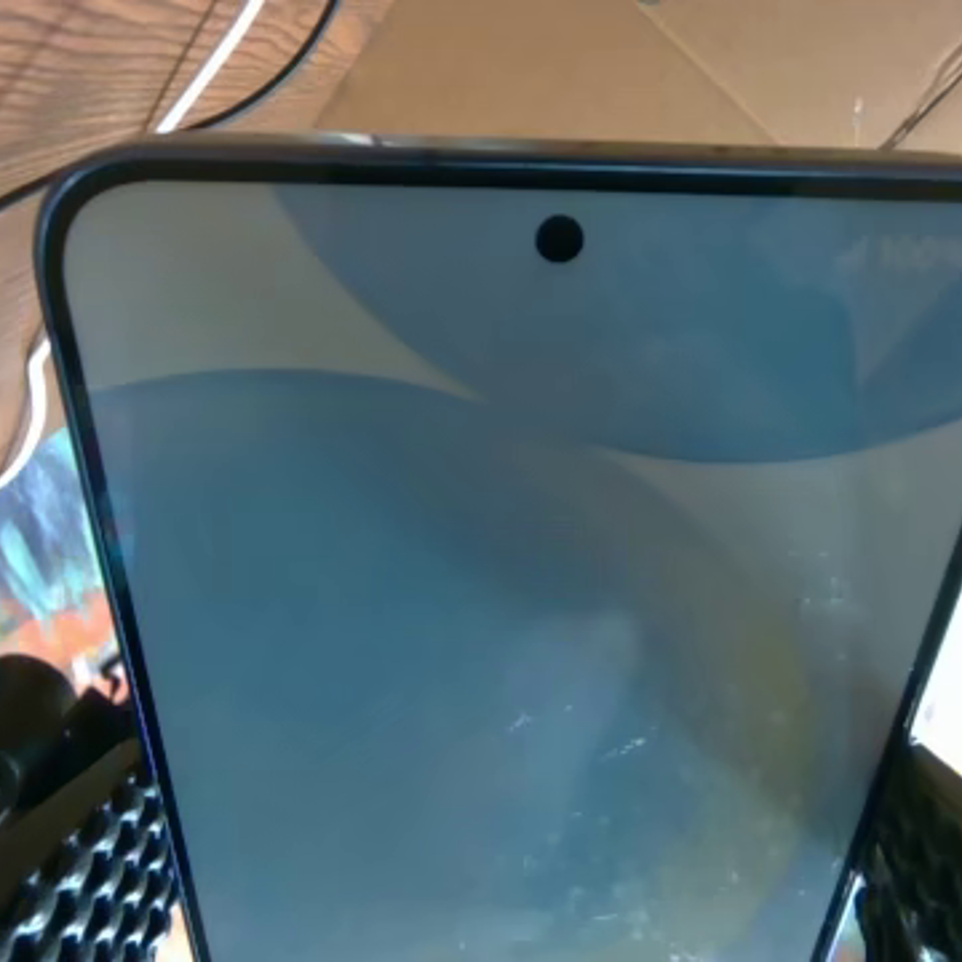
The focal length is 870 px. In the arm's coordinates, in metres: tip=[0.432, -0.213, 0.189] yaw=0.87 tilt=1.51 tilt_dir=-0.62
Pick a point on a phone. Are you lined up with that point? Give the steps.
Phone: pixel (546, 415)
Where the gripper would land, going straight down: (483, 789)
Error right in the image ~ 0.039 m
Error up in the image ~ 0.014 m
Image right, in the arm's axes = (cos(yaw), sin(yaw)) = (cos(0.87), sin(0.87)) = (0.645, 0.764)
Image up, in the arm's axes = (-sin(yaw), cos(yaw)) = (-0.764, 0.645)
Move = error right * image right + error up * image up = 0.039 * (0.645, 0.764) + 0.014 * (-0.764, 0.645) = (0.014, 0.039) m
Goal = tip + move = (0.432, -0.213) + (0.014, 0.039) = (0.446, -0.174) m
Length of the move = sqrt(0.014**2 + 0.039**2) = 0.041 m
Lined up (within 0.02 m)? 0.041 >= 0.02, so no
